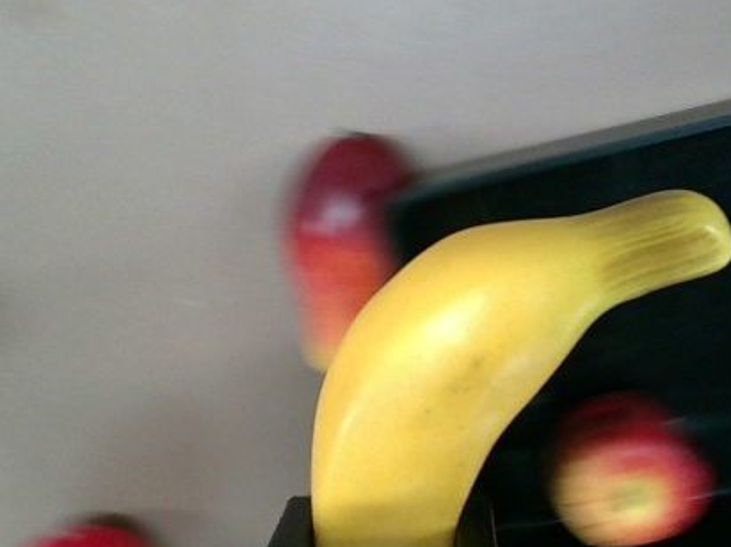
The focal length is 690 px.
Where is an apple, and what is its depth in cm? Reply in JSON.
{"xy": [630, 480], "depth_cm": 32.9}
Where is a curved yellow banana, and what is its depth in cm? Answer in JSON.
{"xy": [459, 340], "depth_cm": 13.9}
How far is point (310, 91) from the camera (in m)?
0.34
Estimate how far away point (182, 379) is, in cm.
39.7
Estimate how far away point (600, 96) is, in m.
0.34
